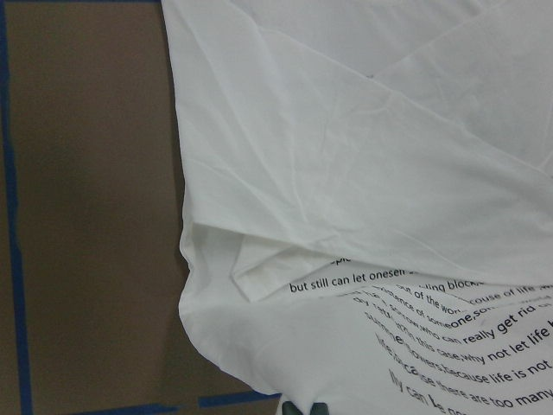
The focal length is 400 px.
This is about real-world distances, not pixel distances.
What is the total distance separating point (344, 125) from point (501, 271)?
0.237 metres

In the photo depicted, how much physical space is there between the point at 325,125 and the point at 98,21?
0.797ft

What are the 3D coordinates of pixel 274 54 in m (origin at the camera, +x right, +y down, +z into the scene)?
(-0.003, -0.158, 0.406)

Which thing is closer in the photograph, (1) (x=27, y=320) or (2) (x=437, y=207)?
(1) (x=27, y=320)

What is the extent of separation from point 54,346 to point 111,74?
264 millimetres

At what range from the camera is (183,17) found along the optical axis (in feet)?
1.277

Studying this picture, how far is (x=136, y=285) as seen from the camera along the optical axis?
39.0 cm

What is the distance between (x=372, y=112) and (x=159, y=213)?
0.799 feet

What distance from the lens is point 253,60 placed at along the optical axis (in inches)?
15.83

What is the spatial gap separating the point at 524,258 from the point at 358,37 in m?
0.306

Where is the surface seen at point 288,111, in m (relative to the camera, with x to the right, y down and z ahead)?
(0.011, -0.101, 0.411)

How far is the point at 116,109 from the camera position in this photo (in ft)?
1.273

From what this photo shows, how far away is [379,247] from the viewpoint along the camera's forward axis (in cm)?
41.9

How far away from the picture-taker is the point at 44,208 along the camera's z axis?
37.8 cm

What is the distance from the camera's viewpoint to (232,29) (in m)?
0.396

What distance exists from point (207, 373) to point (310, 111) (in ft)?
0.931

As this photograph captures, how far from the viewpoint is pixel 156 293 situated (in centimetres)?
39.3

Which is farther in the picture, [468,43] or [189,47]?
[468,43]

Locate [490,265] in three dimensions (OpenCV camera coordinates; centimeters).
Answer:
(23.4, 6.1, 44.1)

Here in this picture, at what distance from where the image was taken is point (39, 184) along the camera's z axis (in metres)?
0.377
